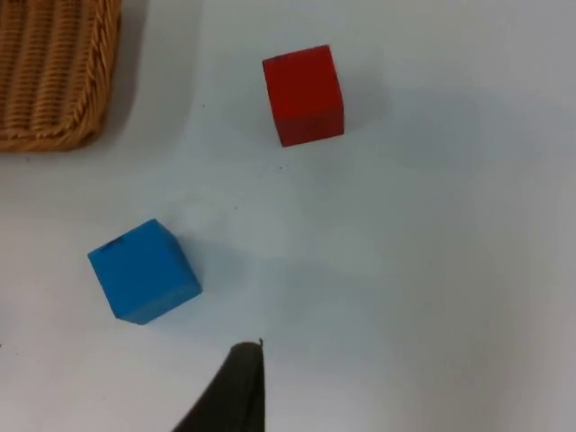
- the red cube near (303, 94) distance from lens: 0.37 m
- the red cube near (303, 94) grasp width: 0.05 m
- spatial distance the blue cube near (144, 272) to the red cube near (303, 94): 0.16 m
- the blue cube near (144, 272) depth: 0.35 m
